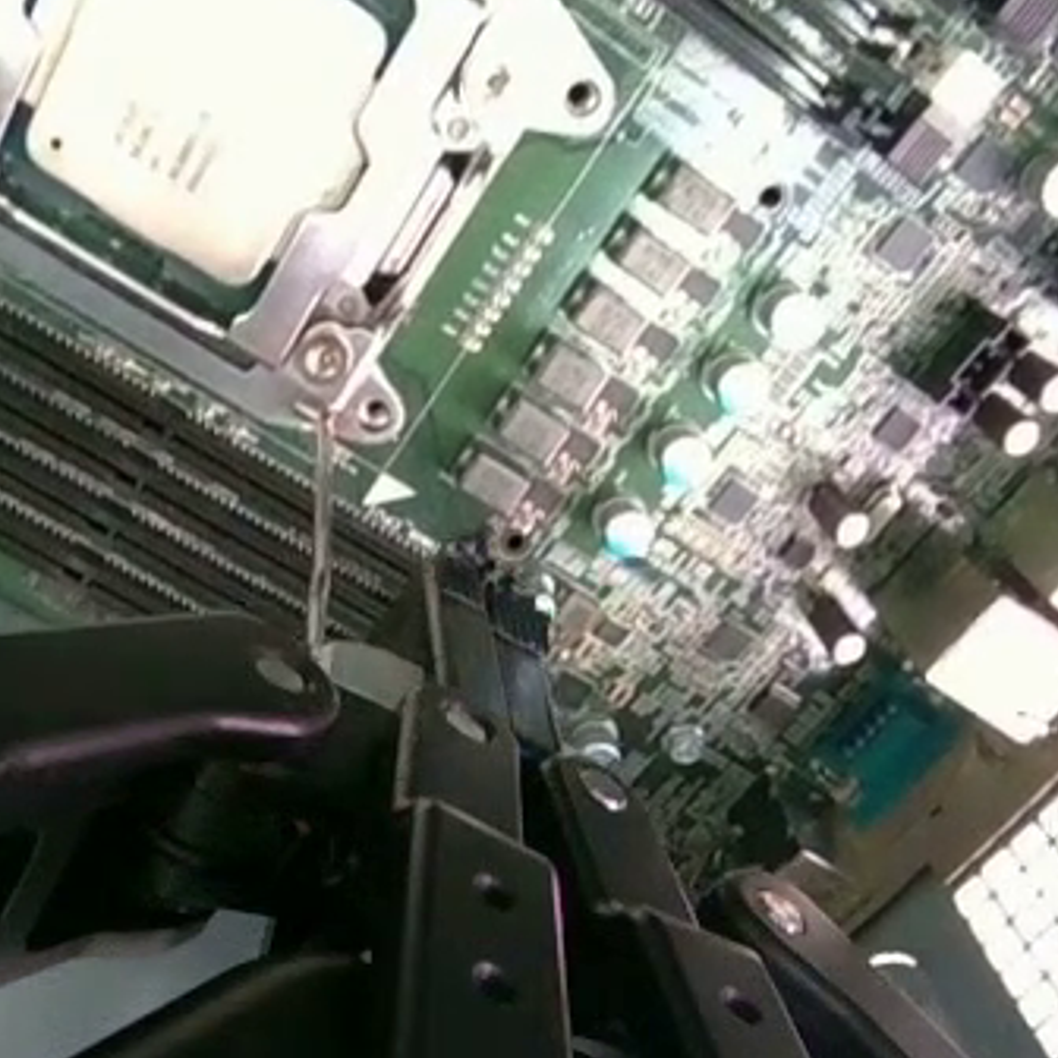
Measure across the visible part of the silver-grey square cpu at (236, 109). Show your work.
Real span ≈ 4.3 cm
Endpoints: (80, 10), (351, 182)
Apparent span = √((351 - 80)² + (182 - 10)²) = 321 px
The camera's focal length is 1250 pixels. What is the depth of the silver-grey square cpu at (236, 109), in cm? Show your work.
Depth = focal length × real span / apparent span = 1250 × 4.3 / 321 = 16.7 cm
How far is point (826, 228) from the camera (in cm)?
18.8
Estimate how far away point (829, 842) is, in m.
0.227
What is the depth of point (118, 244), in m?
0.188
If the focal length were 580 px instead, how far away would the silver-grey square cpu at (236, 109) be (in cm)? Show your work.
Depth = focal length × real span / apparent span = 580 × 4.3 / 321 = 7.8 cm
